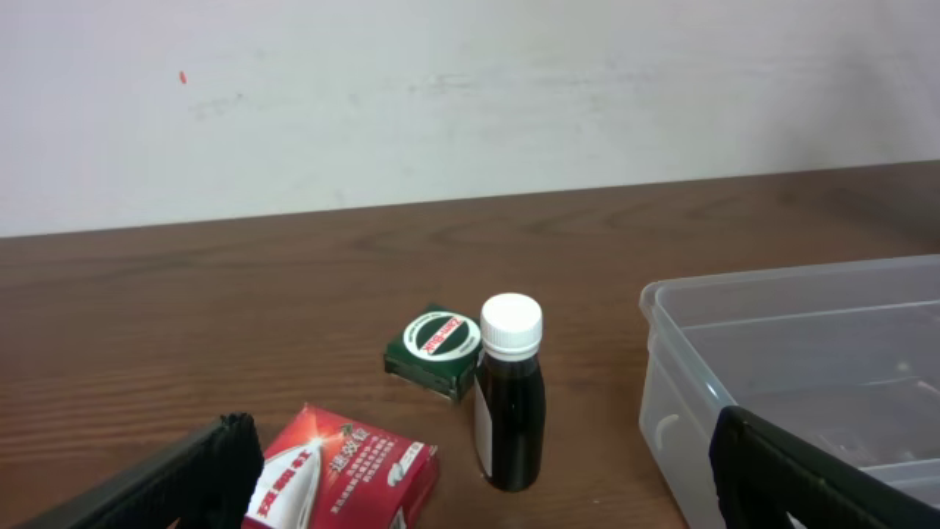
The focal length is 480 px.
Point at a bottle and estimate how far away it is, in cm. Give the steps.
Pixel: (510, 387)
Opposite edges: (475, 393), (544, 393)
Apparent size = 544 − 475 = 69 px
Physical size ≈ 3.6 cm
Depth = focal length × physical size / apparent size = 480 × 3.6 / 69 = 25.0 cm
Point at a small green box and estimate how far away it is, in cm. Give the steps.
Pixel: (432, 353)
Opposite edges: (421, 383), (452, 312)
Apparent size = √((452 − 421)² + (383 − 312)²) = 77 px
Physical size ≈ 5.9 cm
Depth = focal length × physical size / apparent size = 480 × 5.9 / 77 = 36.8 cm
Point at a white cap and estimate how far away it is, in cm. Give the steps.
Pixel: (510, 318)
Opposite edges: (511, 294), (511, 360)
Apparent size = 360 − 294 = 66 px
Physical size ≈ 3.2 cm
Depth = focal length × physical size / apparent size = 480 × 3.2 / 66 = 23.3 cm
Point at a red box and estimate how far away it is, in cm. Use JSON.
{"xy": [347, 478], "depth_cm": 24.0}
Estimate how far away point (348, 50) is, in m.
0.508
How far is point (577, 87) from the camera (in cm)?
56.0
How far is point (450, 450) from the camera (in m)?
0.295
